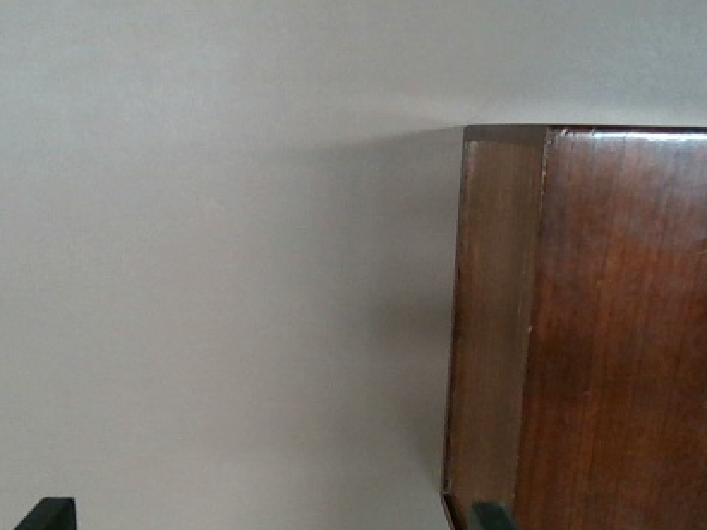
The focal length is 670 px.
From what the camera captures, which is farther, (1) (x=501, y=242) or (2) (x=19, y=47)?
(2) (x=19, y=47)

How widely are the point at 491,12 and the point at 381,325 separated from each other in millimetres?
278

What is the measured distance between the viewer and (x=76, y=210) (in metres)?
0.569

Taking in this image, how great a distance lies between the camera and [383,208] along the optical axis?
0.581 m

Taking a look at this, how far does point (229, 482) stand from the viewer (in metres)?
0.625

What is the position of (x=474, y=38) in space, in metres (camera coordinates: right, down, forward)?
(0.099, -0.186, 0.557)

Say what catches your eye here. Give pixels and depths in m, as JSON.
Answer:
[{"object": "box", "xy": [687, 381], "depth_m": 0.395}]

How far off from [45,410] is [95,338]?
0.089 m

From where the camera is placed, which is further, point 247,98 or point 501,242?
point 247,98

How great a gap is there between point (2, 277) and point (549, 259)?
468 millimetres

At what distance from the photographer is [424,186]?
0.579m

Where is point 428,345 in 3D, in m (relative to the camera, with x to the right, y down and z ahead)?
(0.067, 0.074, 0.608)

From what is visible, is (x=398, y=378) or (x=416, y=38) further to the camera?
(x=398, y=378)

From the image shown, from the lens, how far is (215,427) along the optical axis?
2.013 feet

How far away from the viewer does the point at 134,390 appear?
0.603 metres

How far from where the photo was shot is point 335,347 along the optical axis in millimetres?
604

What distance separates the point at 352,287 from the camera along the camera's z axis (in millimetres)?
594

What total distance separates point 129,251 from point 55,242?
0.066 meters
